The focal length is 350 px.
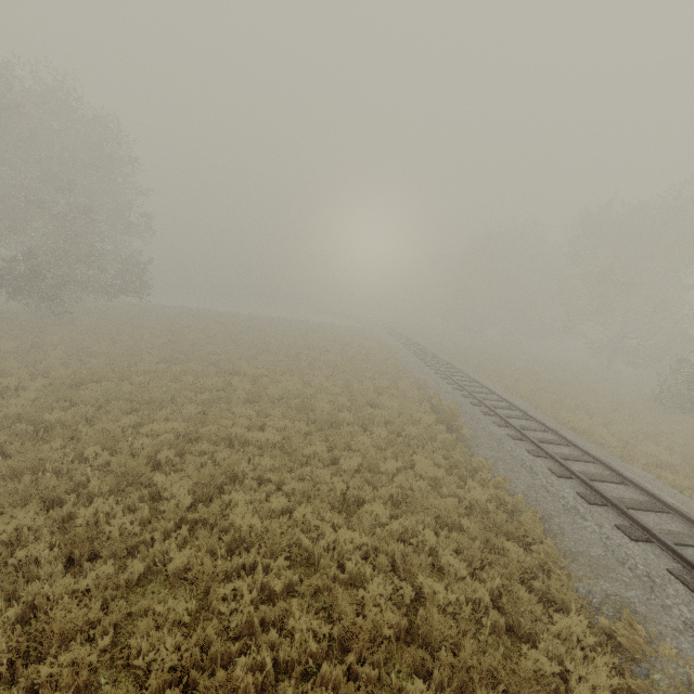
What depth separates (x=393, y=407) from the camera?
14.2 m

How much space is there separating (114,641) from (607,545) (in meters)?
8.63

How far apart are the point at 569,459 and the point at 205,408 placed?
12.0 metres

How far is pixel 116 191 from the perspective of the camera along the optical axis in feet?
101

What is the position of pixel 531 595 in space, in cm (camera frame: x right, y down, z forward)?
(313, 421, 587)

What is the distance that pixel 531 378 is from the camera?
78.4 ft

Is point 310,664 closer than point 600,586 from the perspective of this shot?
Yes

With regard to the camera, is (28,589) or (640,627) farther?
(640,627)

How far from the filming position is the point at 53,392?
1152cm

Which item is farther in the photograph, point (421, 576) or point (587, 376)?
point (587, 376)

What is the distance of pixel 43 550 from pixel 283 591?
3.87 meters

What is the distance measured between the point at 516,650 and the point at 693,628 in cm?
279

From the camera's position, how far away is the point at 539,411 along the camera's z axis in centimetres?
1719

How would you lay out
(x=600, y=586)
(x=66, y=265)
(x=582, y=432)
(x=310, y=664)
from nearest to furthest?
(x=310, y=664) → (x=600, y=586) → (x=582, y=432) → (x=66, y=265)

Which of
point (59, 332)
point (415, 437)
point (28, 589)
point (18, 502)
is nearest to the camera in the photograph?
point (28, 589)

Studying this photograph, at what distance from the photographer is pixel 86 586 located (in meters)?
5.27

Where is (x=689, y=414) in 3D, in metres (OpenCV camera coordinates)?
(20.07, 3.98, 20.36)

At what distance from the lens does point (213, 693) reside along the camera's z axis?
3.99m

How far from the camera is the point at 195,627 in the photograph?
4.54 metres
